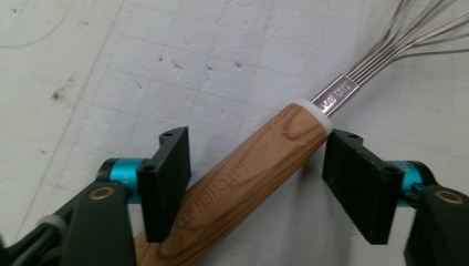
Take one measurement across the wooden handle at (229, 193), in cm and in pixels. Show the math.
Actual size ≈ 2.1 cm
Edges: (210, 172), (248, 214)
Apparent size = √((248 - 210)² + (214 - 172)²) = 57 px
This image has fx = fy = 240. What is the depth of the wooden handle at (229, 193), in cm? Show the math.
Distance from the camera = focal length · actual size / apparent size = 240 · 2.1 / 57 = 8.8 cm
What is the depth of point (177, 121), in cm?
11.4
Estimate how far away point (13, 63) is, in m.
0.120
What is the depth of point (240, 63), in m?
0.122
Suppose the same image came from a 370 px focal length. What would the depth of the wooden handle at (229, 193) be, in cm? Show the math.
Distance from the camera = focal length · actual size / apparent size = 370 · 2.1 / 57 = 13.6 cm
